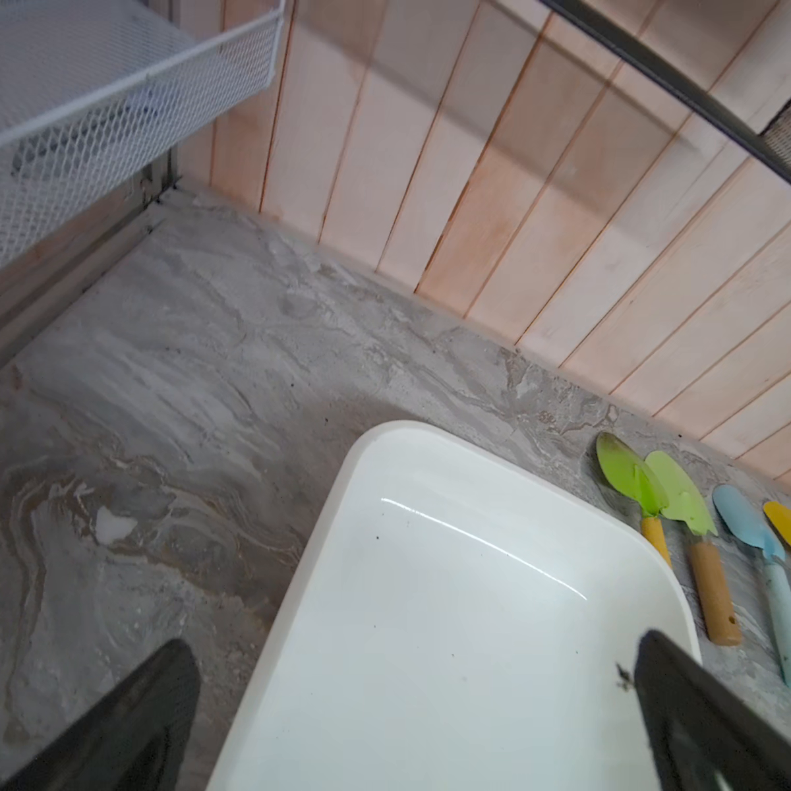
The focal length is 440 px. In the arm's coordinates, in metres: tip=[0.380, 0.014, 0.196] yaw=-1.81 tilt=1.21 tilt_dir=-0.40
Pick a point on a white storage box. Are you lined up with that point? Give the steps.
White storage box: pixel (446, 616)
Spot straight below the gripper: (278, 743)
Error right in the picture: about 0.094 m
Error up in the picture: about 0.066 m
Picture right, in the arm's axes = (cos(yaw), sin(yaw)) = (cos(-1.81), sin(-1.81)) = (-0.237, -0.972)
Picture up, in the arm's axes = (-sin(yaw), cos(yaw)) = (0.972, -0.237)
Move = error right * picture right + error up * picture up = 0.094 * (-0.237, -0.972) + 0.066 * (0.972, -0.237) = (0.042, -0.107) m
Target = tip + move = (0.380, 0.014) + (0.042, -0.107) = (0.422, -0.093) m
Distance to move = sqrt(0.042^2 + (-0.107)^2) = 0.115 m
Lined up (within 0.02 m)? 0.115 >= 0.02, so no
